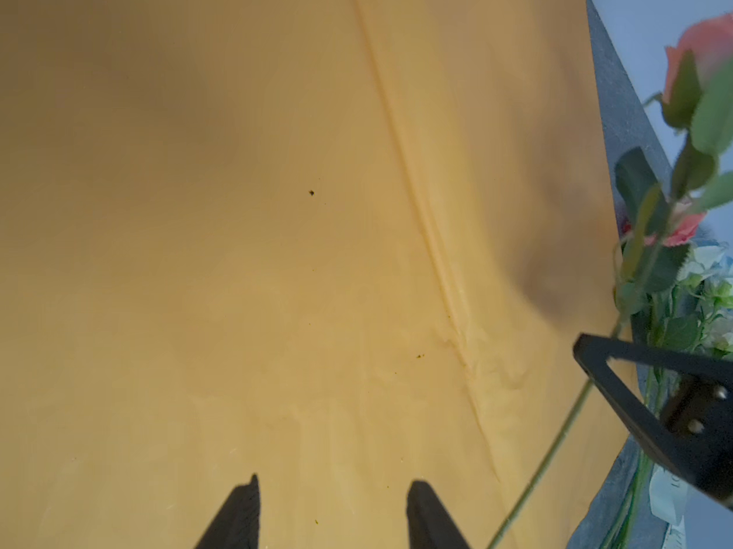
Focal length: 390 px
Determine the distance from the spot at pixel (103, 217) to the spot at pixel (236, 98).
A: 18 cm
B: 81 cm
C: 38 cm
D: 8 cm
D: 8 cm
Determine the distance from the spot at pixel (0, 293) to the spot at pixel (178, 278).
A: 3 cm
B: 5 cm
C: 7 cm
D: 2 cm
C: 7 cm
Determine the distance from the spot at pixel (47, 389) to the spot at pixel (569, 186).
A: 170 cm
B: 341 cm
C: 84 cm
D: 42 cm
D: 42 cm
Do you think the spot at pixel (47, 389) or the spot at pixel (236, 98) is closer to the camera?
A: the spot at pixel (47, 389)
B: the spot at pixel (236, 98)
A: the spot at pixel (47, 389)
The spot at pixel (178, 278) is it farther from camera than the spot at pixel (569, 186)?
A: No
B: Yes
A: No
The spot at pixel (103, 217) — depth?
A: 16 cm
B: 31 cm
A: 16 cm
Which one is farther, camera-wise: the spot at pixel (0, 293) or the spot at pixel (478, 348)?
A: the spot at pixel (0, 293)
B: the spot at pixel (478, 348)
B: the spot at pixel (478, 348)
